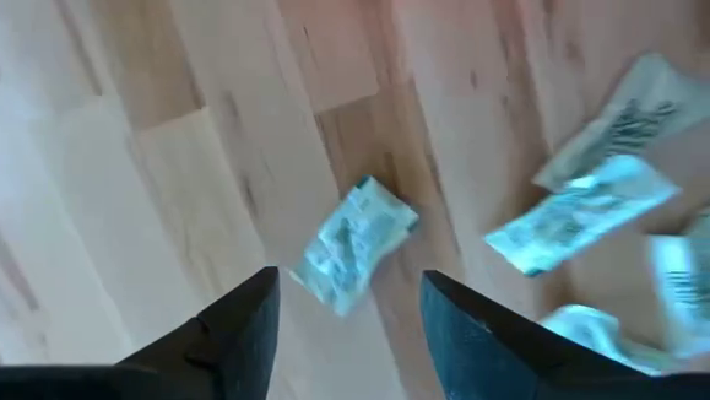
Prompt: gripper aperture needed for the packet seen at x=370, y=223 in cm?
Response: My estimate is 2.9 centimeters.

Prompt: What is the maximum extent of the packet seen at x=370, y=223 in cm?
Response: Estimated 6.0 centimeters.

